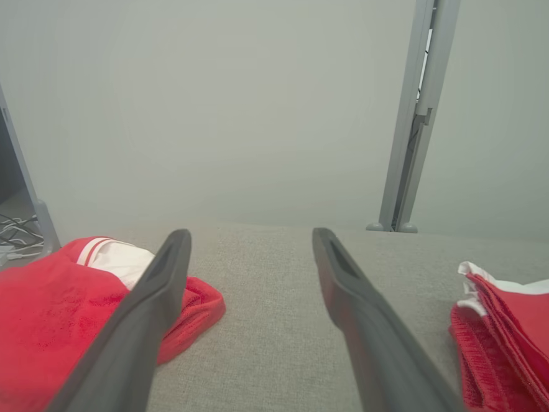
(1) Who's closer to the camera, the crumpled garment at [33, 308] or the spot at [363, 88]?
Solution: It's the crumpled garment at [33, 308].
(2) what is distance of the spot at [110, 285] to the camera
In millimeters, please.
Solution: 246 mm from the camera.
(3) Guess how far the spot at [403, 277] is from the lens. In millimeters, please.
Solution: Depth: 339 mm.
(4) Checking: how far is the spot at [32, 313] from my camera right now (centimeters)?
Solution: The camera is 20.8 cm from the spot at [32, 313].
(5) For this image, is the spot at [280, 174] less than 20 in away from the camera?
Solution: no
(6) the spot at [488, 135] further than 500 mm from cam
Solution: yes
